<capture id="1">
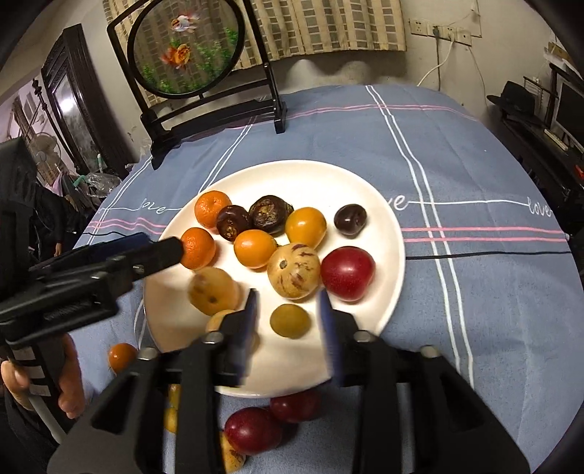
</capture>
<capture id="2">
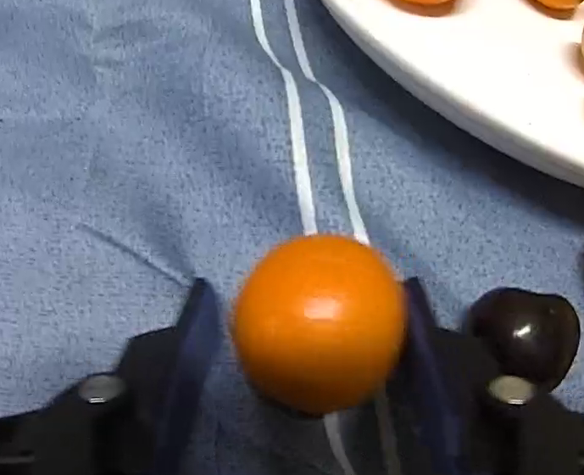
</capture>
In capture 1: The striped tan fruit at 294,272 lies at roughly 16.4 centimeters from the camera.
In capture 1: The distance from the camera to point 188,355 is 6.3 centimeters.
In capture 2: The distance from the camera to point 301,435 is 11.6 centimeters.
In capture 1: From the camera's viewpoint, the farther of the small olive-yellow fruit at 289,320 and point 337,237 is point 337,237.
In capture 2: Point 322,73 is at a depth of 17.4 centimeters.
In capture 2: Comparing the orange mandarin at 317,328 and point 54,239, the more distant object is point 54,239.
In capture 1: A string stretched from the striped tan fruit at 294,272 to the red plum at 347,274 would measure 3.9 centimeters.
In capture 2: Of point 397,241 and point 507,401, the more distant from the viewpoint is point 397,241.
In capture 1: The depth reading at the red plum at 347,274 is 15.1 centimeters.
